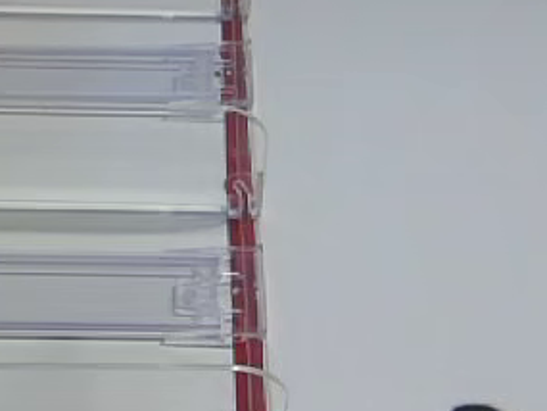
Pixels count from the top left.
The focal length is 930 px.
real distance the spot at pixel (286, 262) to the spot at pixel (482, 312) (millimeters)	73
the spot at pixel (152, 102) range from camera (millimeters)	403
estimated depth of the spot at pixel (93, 377) (millimeters)	315
the spot at pixel (309, 402) camera distance (millimeters)	318
